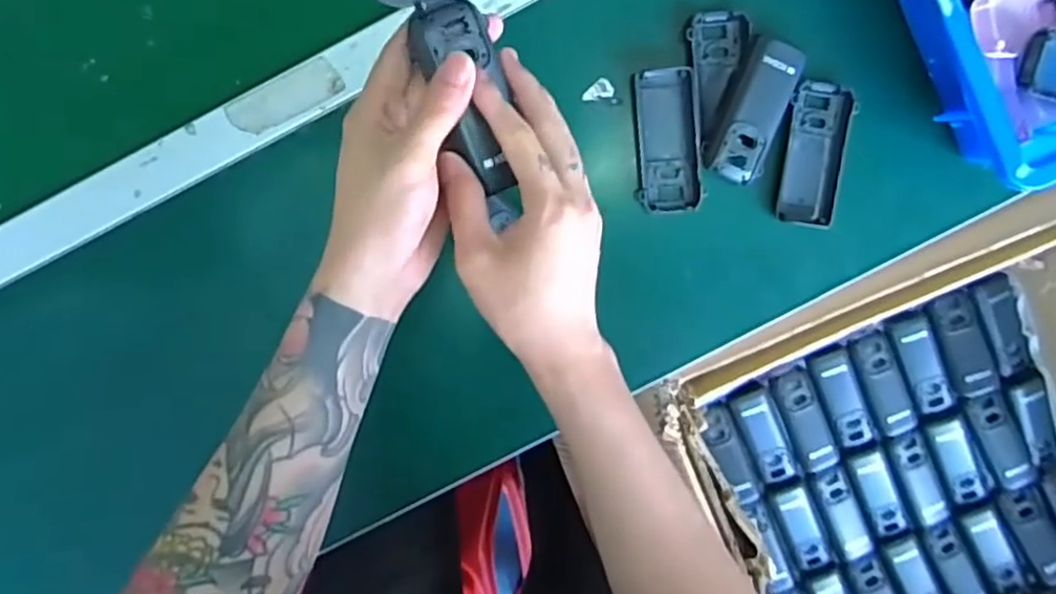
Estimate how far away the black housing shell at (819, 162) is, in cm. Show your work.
Endpoints: (829, 82), (800, 225)
Actual size ≈ 11.0 cm
Size in pixels = √((829 − 800)² + (225 − 82)²) = 146 px
Focal length ≈ 720 px
Distance = focal length × actual size / size in pixels = 720 × 11.0 / 146 = 54.2 cm
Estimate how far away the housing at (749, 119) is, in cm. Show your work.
Endpoints: (784, 42), (726, 179)
Actual size ≈ 10.9 cm
Size in pixels = √((784 − 726)² + (179 − 42)²) = 149 px
Distance = focal length × actual size / size in pixels = 720 × 10.9 / 149 = 52.7 cm
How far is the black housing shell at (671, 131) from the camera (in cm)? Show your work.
Endpoints: (663, 68), (671, 212)
Actual size ≈ 10.7 cm
Size in pixels = √((671 − 663)² + (212 − 68)²) = 144 px
Distance = focal length × actual size / size in pixels = 720 × 10.7 / 144 = 53.5 cm
